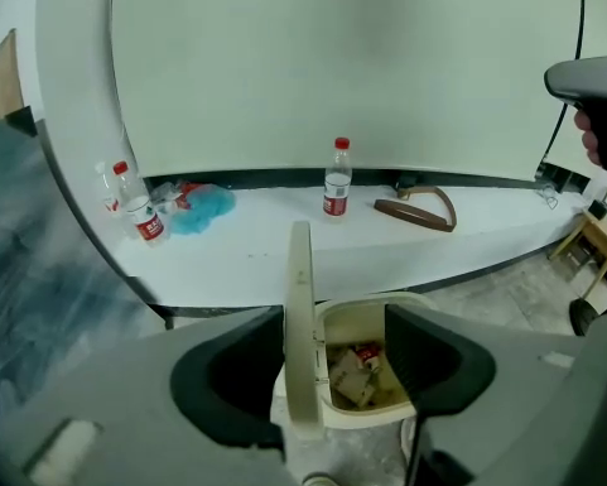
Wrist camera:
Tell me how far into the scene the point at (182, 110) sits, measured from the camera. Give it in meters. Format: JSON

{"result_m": 0.367}

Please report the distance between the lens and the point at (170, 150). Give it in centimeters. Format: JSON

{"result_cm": 43.7}

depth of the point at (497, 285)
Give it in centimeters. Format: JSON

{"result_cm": 71.4}

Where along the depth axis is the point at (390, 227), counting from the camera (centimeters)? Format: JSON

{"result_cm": 50.1}

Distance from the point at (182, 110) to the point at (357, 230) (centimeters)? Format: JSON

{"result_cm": 54.9}

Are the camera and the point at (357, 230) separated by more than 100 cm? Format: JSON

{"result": false}

